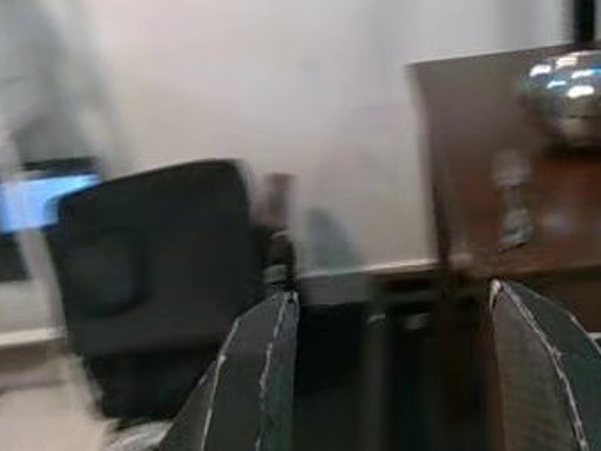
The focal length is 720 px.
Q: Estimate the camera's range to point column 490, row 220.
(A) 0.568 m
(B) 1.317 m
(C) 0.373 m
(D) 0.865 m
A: A
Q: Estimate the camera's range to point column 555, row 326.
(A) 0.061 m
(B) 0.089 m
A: B
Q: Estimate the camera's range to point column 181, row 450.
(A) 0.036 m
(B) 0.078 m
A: B
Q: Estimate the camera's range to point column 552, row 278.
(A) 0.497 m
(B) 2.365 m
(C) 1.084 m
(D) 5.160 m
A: A
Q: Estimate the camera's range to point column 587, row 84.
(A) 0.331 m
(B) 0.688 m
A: B
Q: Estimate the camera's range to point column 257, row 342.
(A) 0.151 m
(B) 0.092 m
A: B
